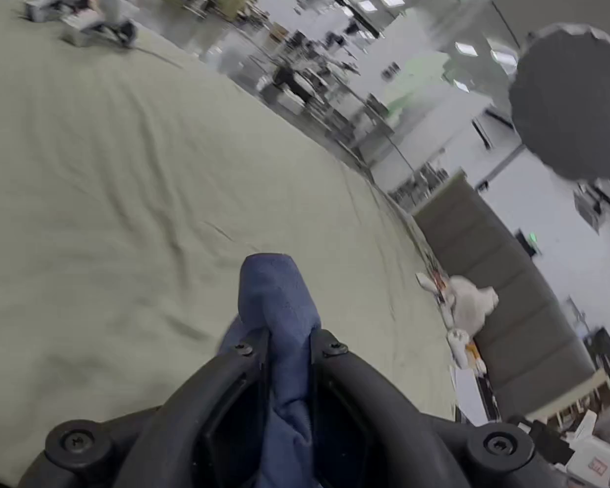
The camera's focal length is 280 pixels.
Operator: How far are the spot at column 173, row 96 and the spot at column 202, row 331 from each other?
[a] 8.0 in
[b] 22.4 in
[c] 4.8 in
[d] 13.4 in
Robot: [b] 22.4 in
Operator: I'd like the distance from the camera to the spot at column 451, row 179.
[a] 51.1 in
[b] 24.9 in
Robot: [a] 51.1 in
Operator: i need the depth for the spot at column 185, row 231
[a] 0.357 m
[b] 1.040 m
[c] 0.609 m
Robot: [a] 0.357 m
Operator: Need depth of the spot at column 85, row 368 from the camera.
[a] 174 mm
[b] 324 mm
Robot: [a] 174 mm
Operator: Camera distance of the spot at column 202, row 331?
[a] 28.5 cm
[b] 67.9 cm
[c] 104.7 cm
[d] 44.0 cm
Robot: [a] 28.5 cm
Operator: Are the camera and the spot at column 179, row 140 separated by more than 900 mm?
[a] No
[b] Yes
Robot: [a] No
